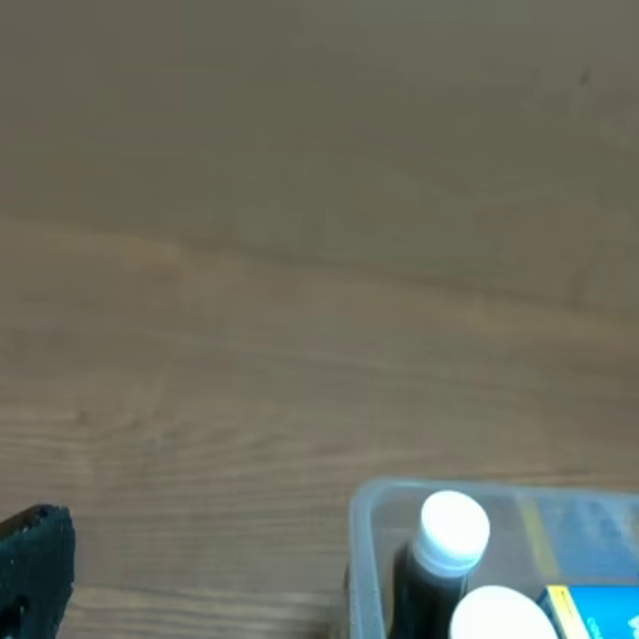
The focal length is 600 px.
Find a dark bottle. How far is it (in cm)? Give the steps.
Position in the image: (435, 562)
Edge pixels: (394, 564), (465, 591)
Span in pixels = √((465 − 394)² + (591 − 564)²) = 76 px
Physical span ≈ 3.2 cm
Distance from the camera = focal length × physical span ÷ span in pixels = 600 × 3.2 ÷ 76 = 25.3 cm
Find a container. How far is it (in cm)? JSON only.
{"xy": [569, 533], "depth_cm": 31.1}
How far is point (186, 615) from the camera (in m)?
0.303
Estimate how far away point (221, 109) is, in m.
0.535
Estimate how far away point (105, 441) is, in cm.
38.1
